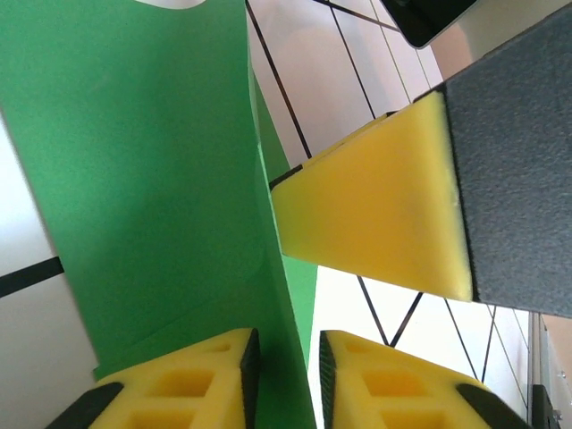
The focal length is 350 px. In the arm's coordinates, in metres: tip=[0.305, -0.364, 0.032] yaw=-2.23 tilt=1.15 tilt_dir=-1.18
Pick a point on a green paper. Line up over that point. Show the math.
Green paper: pixel (126, 94)
Going straight down, the gripper lands at: (289, 345)
Gap right in the picture ~ -0.049 m
Gap up in the picture ~ 0.066 m
Picture right, in the arm's axes = (cos(yaw), sin(yaw)) = (cos(-2.23), sin(-2.23)) = (-0.612, -0.790)
Picture up, in the arm's axes = (-sin(yaw), cos(yaw)) = (0.790, -0.612)
Move = gap right * picture right + gap up * picture up = -0.049 * (-0.612, -0.790) + 0.066 * (0.790, -0.612) = (0.082, -0.002) m
Target = tip + move = (0.305, -0.364) + (0.082, -0.002) = (0.387, -0.366) m
Distance to move = sqrt(0.082**2 + (-0.002)**2) = 0.082 m
Already lined up (within 0.02 m)? 0.082 >= 0.02, so no
